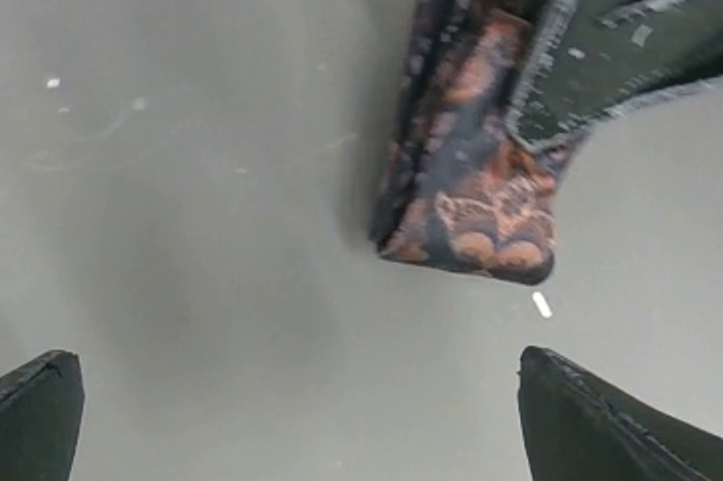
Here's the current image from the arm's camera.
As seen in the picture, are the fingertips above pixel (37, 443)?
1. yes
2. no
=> 1
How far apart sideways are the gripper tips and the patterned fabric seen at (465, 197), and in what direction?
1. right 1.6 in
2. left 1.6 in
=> 1
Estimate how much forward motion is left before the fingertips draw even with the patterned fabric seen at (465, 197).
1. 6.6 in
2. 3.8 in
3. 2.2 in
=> 3
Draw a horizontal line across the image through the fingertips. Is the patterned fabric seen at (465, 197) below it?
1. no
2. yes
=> 1
